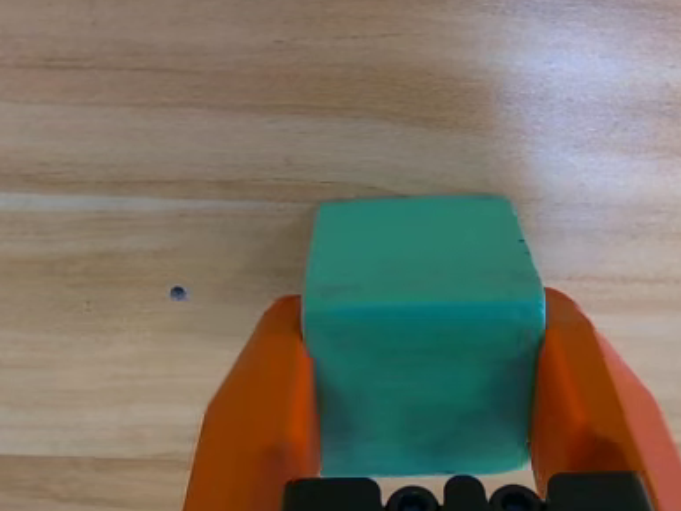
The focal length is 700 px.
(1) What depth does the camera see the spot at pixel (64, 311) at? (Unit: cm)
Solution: 16.5 cm or so.
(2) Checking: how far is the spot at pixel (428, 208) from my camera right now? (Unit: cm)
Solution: About 14.0 cm from the camera.
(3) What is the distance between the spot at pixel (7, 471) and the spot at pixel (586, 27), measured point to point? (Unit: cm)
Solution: 18.3 cm or so.
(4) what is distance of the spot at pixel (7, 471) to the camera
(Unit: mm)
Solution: I'd say 193 mm.
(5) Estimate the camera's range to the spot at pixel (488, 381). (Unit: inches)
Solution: 4.6 in.
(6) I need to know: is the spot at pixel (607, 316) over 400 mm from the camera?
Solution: No.
